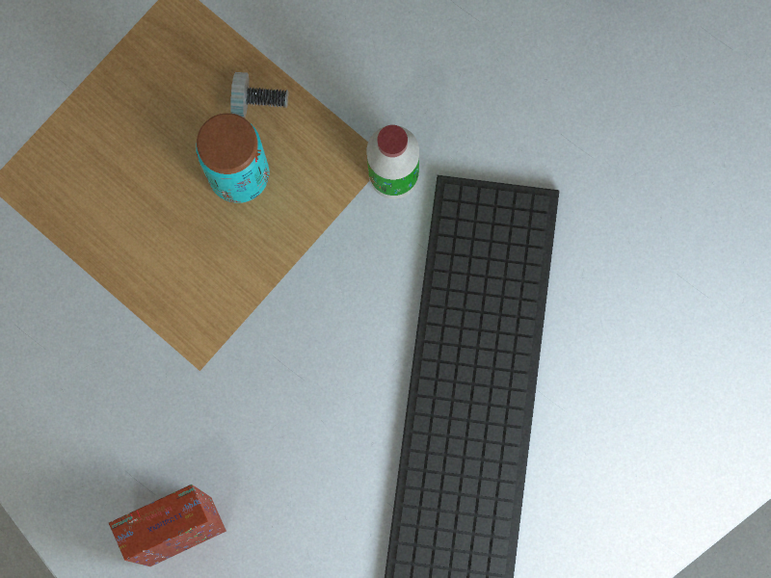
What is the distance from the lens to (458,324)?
1897mm

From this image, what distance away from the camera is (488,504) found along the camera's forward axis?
1.863m

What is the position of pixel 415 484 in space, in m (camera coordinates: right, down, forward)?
(0.031, 0.199, 1.867)

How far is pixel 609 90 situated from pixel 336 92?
292mm

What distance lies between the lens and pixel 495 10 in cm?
197.7

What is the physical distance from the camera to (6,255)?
6.349ft

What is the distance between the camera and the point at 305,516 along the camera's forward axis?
1.880m

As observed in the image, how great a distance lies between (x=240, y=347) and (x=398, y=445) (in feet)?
0.639

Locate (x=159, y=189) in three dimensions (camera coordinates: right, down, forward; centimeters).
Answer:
(-24.0, -10.6, 194.6)

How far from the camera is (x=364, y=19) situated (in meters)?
1.977

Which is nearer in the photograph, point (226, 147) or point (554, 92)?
point (226, 147)

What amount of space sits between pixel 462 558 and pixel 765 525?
2.775 ft

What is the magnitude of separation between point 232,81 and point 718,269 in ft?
1.794

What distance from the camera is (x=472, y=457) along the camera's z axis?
6.144 feet

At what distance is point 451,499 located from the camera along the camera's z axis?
186.4 centimetres

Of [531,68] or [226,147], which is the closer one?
[226,147]
